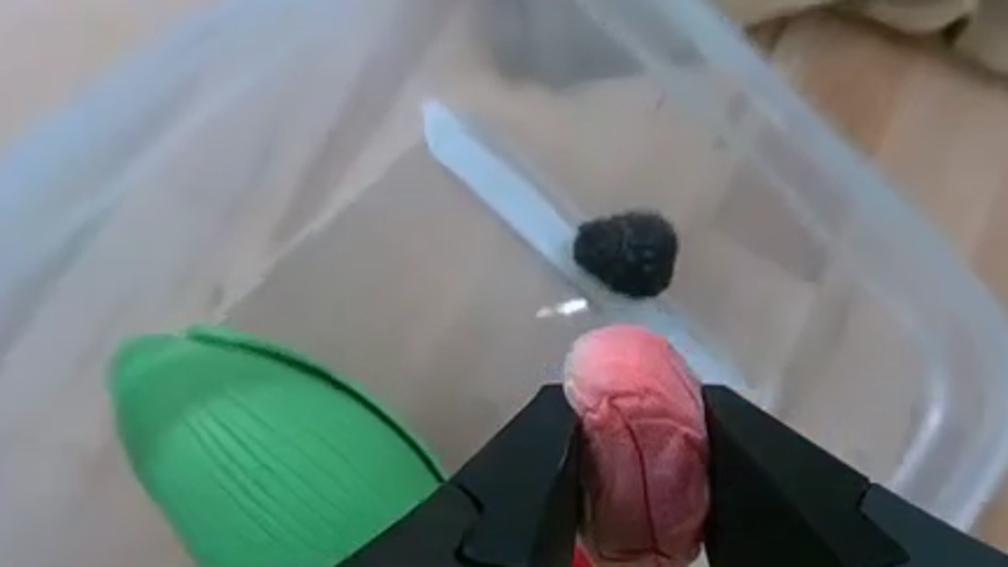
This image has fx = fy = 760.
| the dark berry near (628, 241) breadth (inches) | 1 |
